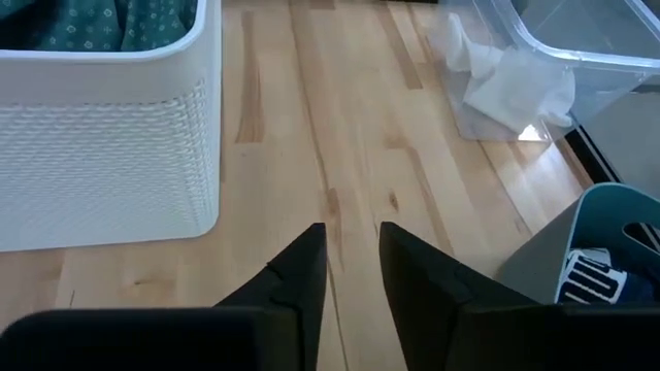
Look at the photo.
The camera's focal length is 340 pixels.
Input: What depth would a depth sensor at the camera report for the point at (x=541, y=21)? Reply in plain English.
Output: Around 49.4 cm.
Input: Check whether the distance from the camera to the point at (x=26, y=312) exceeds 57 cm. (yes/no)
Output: No
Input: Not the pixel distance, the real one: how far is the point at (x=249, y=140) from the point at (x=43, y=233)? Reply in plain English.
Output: Somewhere around 19.4 cm.
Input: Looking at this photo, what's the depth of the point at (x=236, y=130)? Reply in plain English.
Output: 37.3 cm.
